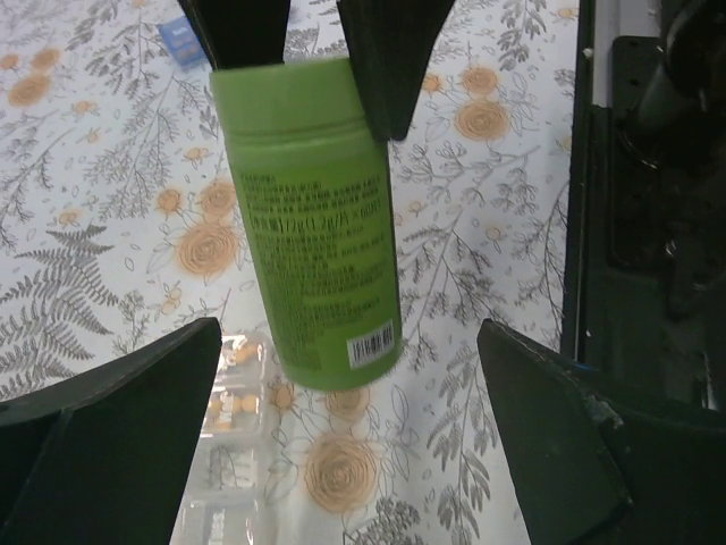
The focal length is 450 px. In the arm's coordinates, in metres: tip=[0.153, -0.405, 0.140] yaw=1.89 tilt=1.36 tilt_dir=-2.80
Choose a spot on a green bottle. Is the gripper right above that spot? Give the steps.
Green bottle: pixel (311, 176)
Going straight down, the gripper lands at: (349, 330)
Gap right in the picture ≈ -0.005 m
Gap up in the picture ≈ 0.026 m
Picture right, in the arm's axes = (cos(yaw), sin(yaw)) = (cos(1.89), sin(1.89)) = (-0.314, 0.949)
Picture up, in the arm's axes = (-sin(yaw), cos(yaw)) = (-0.949, -0.314)
Move = gap right × picture right + gap up × picture up = -0.005 × (-0.314, 0.949) + 0.026 × (-0.949, -0.314) = (-0.023, -0.013) m
Goal = tip + move = (0.153, -0.405) + (-0.023, -0.013) = (0.130, -0.418) m
Length of the move = √((-0.023)² + (-0.013)²) = 0.026 m
Lined up (within 0.02 m)? 0.026 ≥ 0.02, so no
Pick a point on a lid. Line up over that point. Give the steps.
Lid: pixel (309, 95)
Going straight down, the gripper lands at: (349, 330)
Gap right in the picture ≈ -0.003 m
Gap up in the picture ≈ 0.038 m
Picture right, in the arm's axes = (cos(yaw), sin(yaw)) = (cos(1.89), sin(1.89)) = (-0.314, 0.949)
Picture up, in the arm's axes = (-sin(yaw), cos(yaw)) = (-0.949, -0.314)
Move = gap right × picture right + gap up × picture up = -0.003 × (-0.314, 0.949) + 0.038 × (-0.949, -0.314) = (-0.035, -0.015) m
Goal = tip + move = (0.153, -0.405) + (-0.035, -0.015) = (0.118, -0.420) m
Length of the move = √((-0.035)² + (-0.015)²) = 0.038 m
Already lined up (within 0.02 m)? 0.038 ≥ 0.02, so no
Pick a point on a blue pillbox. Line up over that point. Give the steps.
Blue pillbox: pixel (177, 34)
Going straight down, the gripper lands at: (349, 330)
Gap right in the picture ≈ -0.161 m
Gap up in the picture ≈ 0.306 m
Picture right, in the arm's axes = (cos(yaw), sin(yaw)) = (cos(1.89), sin(1.89)) = (-0.314, 0.949)
Picture up, in the arm's axes = (-sin(yaw), cos(yaw)) = (-0.949, -0.314)
Move = gap right × picture right + gap up × picture up = -0.161 × (-0.314, 0.949) + 0.306 × (-0.949, -0.314) = (-0.240, -0.249) m
Goal = tip + move = (0.153, -0.405) + (-0.240, -0.249) = (-0.087, -0.654) m
Length of the move = √((-0.240)² + (-0.249)²) = 0.346 m
Already lined up (within 0.02 m)? 0.346 ≥ 0.02, so no
